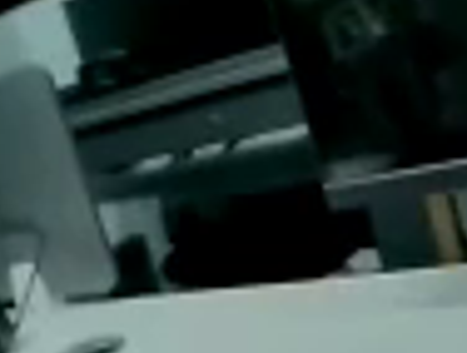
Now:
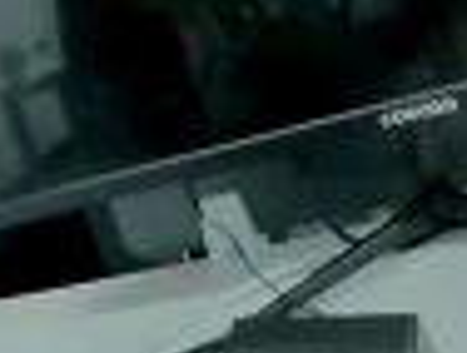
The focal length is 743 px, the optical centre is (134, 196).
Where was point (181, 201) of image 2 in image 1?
out of view
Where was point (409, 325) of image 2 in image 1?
out of view
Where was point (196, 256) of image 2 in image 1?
out of view
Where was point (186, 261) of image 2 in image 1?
out of view
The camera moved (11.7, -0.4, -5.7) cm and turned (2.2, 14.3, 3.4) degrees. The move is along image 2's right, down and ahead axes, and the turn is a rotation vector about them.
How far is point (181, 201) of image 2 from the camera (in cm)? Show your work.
Match in image 1: out of view, so can't triangulate
Depth by eye ~ 59.9 cm
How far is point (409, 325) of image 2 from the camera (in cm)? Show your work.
Match in image 1: out of view, so can't triangulate
Depth by eye ~ 29.2 cm
